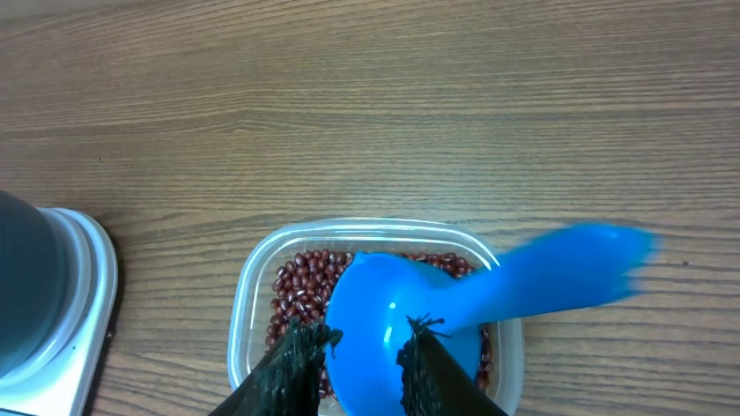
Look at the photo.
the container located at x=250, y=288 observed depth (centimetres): 22
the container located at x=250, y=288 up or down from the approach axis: down
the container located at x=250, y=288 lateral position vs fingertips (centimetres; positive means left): 7
